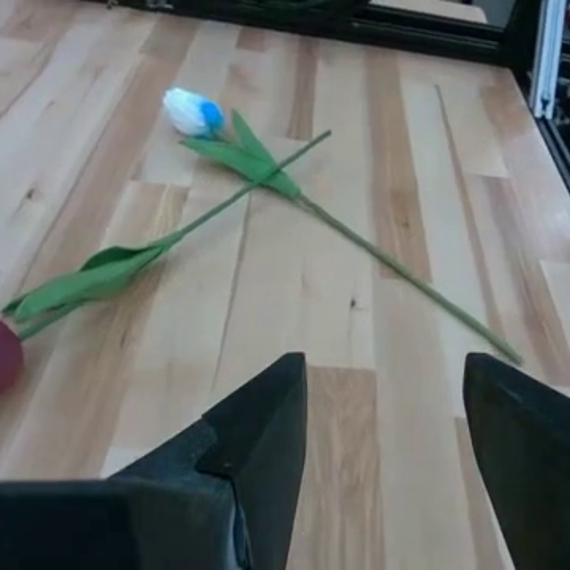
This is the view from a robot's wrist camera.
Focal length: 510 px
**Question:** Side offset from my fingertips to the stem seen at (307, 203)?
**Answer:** left: 35 millimetres

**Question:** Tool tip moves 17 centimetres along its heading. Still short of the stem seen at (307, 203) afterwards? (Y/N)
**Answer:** Y

